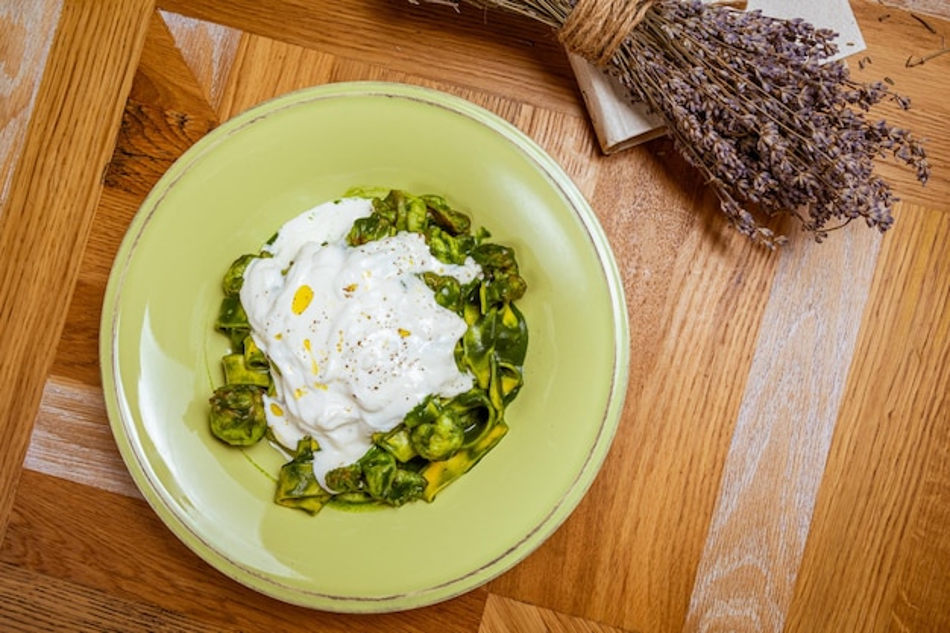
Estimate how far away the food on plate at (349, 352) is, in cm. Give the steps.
Endpoints: (355, 191), (355, 506)
Real span ≈ 17.2 cm
Apparent span = 506 - 191 = 315 px
Focal length ≈ 1320 px
Distance = focal length · real span / apparent span = 1320 · 17.2 / 315 = 72.1 cm
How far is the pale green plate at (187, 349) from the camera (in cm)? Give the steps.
Endpoints: (99, 346), (629, 346)
Real span ≈ 28.6 cm
Apparent span = 629 - 99 = 530 px
Distance = focal length · real span / apparent span = 1320 · 28.6 / 530 = 71.2 cm
